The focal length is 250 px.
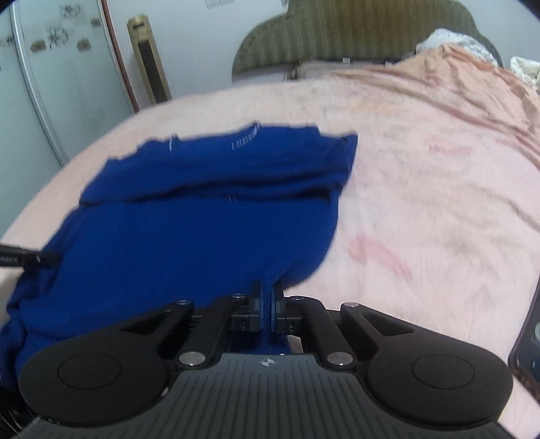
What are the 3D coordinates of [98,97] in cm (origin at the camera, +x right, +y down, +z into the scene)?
(-100.4, -76.5, 109.3)

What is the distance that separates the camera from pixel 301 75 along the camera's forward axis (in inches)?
42.92

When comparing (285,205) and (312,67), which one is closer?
(285,205)

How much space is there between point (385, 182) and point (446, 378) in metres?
0.239

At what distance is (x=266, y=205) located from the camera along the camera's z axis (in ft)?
0.801

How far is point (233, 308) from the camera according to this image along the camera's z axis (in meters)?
0.096

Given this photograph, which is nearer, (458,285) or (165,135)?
(458,285)

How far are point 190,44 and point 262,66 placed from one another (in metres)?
0.493

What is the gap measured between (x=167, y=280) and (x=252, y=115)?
41.3 centimetres

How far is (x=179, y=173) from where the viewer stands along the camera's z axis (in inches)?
12.64

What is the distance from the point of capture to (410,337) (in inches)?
2.41

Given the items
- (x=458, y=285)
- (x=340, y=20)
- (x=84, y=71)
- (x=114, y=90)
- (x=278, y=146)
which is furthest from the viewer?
(x=114, y=90)

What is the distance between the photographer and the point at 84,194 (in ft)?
1.108

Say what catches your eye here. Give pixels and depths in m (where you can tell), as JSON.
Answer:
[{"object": "green headboard", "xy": [354, 30], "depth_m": 1.109}, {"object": "phone", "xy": [528, 341]}, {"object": "wardrobe", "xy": [50, 84]}]

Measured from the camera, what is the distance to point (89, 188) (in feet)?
1.143

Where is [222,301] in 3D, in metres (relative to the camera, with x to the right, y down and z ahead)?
(-0.017, 0.029, 0.094)

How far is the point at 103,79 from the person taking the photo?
3.640 feet

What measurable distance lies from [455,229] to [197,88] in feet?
5.473
